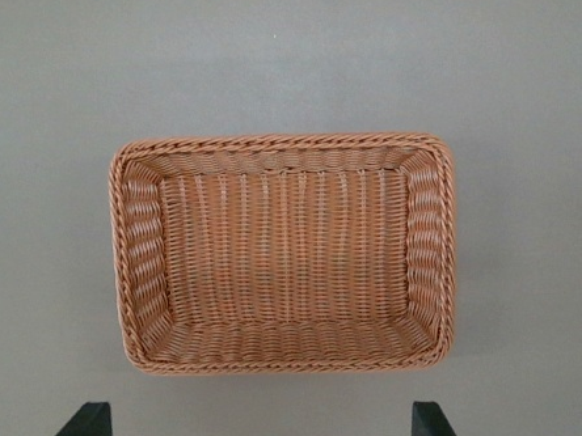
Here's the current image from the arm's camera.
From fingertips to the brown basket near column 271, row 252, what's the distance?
40.8 centimeters
